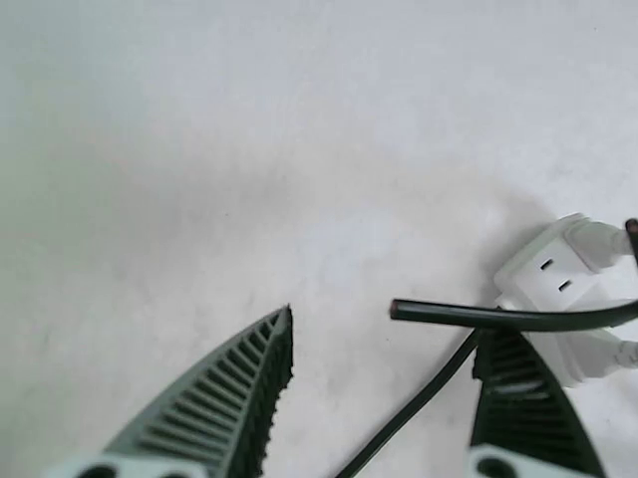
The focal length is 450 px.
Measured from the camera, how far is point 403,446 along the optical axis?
0.208 metres

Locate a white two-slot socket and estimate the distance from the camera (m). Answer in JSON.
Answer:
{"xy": [550, 282], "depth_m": 0.208}

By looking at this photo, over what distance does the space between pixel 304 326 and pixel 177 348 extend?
0.058 metres

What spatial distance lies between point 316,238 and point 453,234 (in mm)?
70

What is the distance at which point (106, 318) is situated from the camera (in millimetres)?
205

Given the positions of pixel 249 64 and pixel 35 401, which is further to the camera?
pixel 249 64

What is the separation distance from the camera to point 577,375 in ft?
0.650

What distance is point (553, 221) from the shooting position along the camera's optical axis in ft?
0.777

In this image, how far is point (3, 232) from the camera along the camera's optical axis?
0.207 m

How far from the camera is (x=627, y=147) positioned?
0.250m

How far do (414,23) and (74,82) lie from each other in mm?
181

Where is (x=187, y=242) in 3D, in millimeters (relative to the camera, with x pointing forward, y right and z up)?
(215, -63, -1)

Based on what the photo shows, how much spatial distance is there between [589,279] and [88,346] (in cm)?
23.0

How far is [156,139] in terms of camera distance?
0.729 feet

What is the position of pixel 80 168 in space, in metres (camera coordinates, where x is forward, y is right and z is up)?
(0.216, -0.114, 0.034)

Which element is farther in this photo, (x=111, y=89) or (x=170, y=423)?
(x=111, y=89)

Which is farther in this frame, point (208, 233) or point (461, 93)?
point (461, 93)

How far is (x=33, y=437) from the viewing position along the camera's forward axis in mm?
193
